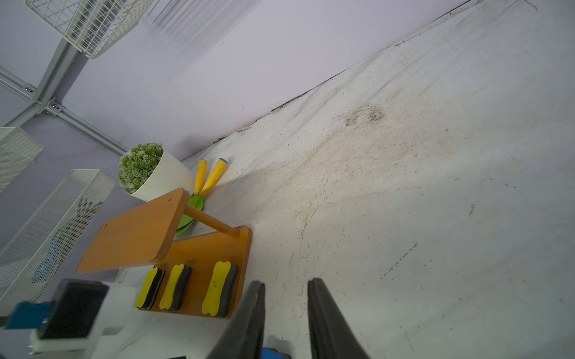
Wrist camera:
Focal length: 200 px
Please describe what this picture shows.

A tilted view shows a pale marbled surface with a wooden rack holding yellow and black items, a potted plant, yellow-handled objects and white wire baskets, with dark gripper fingers at the bottom edge.

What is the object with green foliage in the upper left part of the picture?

A potted plant in a white pot

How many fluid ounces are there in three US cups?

There are 24 US fluid ounces in three US cups.

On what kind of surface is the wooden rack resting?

A white, marble-patterned surface

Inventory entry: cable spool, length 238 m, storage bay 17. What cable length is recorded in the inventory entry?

238 m

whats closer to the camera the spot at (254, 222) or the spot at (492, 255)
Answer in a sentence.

Between the spot at (492, 255) and the spot at (254, 222), the nearer to the camera turns out to be the spot at (492, 255).

